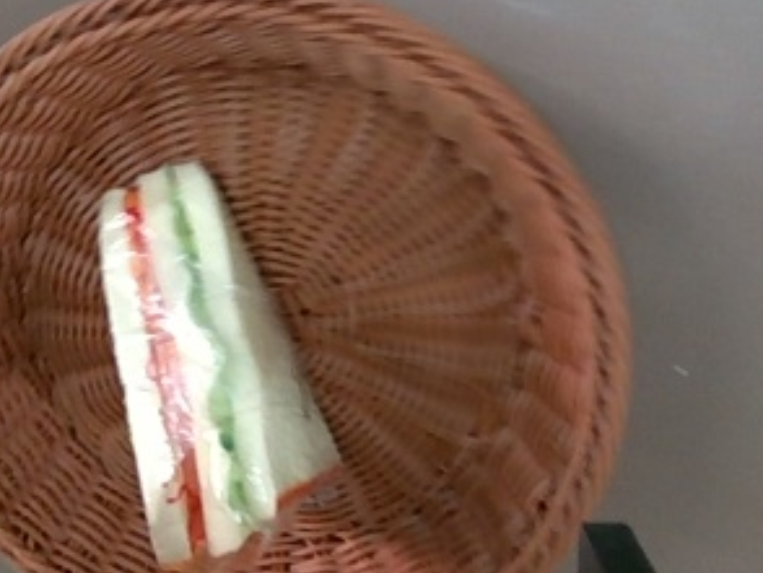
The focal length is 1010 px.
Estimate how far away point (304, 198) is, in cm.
41.5
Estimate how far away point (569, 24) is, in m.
0.403
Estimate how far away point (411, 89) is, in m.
0.383
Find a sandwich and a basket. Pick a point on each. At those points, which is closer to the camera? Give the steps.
Sandwich: at (201, 369), depth ≈ 35.8 cm
Basket: at (528, 291), depth ≈ 41.1 cm
Compare the depths: 35.8 < 41.1
Answer: sandwich
